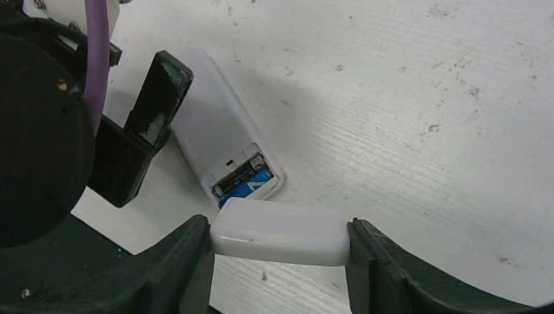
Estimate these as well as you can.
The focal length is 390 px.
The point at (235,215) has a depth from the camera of 14 centimeters.
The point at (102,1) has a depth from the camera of 15 centimeters.
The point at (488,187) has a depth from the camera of 23 centimeters.
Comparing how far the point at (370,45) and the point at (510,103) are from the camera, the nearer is the point at (510,103).
